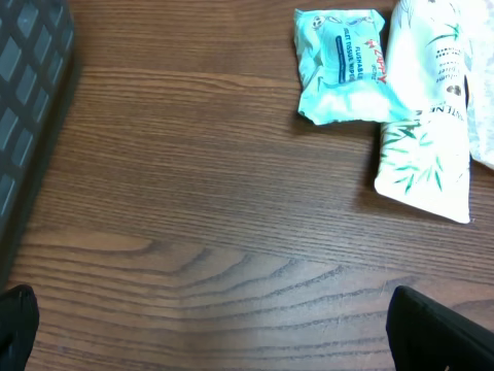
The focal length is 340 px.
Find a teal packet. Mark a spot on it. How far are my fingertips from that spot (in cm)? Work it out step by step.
Where the fingertips would meet: pixel (204, 304), depth ≈ 9.5 cm
Teal packet: pixel (346, 92), depth ≈ 24.9 cm
Forward = object depth − fingertip depth = 24.9 − 9.5 = 15.4 cm
Right of the fingertips ≈ 10.5 cm
Down from the fingertips ≈ -10.4 cm
Distance = √(forward² + right² + down²) = √(15.4² + 10.5² + (-10.4)²) = 21.3 cm
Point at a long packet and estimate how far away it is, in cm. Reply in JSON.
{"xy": [422, 178], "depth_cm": 22.5}
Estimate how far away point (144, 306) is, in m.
0.23
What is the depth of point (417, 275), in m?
0.22
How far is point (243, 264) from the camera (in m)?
0.24
